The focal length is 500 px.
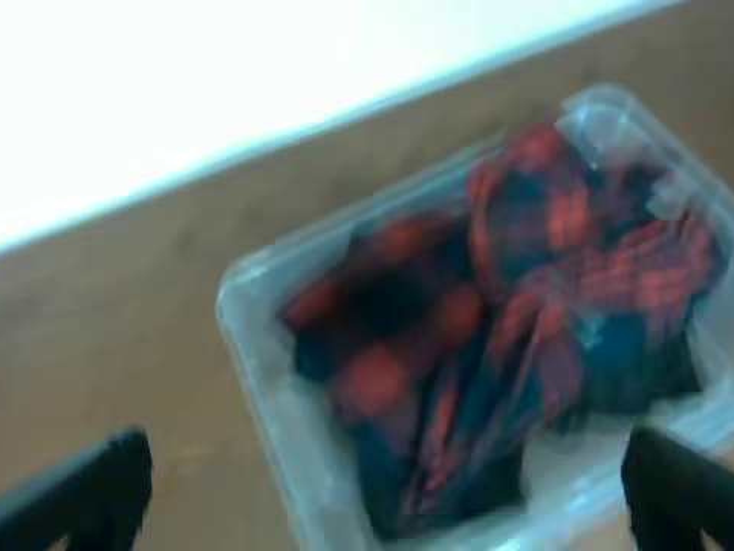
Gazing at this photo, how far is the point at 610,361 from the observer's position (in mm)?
320

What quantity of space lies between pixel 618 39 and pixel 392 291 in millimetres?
524

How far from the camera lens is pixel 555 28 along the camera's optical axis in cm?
62.8

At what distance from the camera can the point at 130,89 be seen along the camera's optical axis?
1.691 feet

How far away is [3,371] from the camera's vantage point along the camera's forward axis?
0.557 meters

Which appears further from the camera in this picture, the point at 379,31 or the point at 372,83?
the point at 372,83

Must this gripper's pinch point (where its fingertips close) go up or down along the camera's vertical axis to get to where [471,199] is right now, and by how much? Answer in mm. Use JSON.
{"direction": "up", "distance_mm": 90}

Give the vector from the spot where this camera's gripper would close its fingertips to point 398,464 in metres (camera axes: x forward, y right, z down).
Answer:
(0.205, 0.018, 0.081)

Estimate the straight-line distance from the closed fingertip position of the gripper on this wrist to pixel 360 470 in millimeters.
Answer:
241

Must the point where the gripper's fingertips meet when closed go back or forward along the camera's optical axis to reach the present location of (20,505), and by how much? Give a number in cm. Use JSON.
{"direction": "back", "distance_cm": 2.7}

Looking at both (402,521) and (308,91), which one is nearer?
(402,521)

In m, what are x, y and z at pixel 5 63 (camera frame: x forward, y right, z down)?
(0.457, -0.331, -0.194)

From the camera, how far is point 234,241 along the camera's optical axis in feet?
1.918

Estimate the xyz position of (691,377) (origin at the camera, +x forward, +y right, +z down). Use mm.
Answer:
(413, 276, 87)

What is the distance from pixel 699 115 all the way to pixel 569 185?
339 mm

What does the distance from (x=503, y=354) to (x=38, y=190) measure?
0.571 metres

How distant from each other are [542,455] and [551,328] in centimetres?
17.3

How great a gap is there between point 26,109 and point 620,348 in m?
0.578

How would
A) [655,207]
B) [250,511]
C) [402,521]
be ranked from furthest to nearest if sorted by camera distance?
[250,511]
[655,207]
[402,521]

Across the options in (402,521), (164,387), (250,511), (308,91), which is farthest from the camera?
(308,91)

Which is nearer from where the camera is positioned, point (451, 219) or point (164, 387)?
point (451, 219)

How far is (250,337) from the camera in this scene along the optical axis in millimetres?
391

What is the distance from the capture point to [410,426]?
301 millimetres

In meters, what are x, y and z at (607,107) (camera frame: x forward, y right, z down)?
(0.423, 0.208, -0.145)

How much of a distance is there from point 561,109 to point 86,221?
0.606 meters

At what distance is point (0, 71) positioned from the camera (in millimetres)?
461

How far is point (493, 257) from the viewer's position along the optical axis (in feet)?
1.138
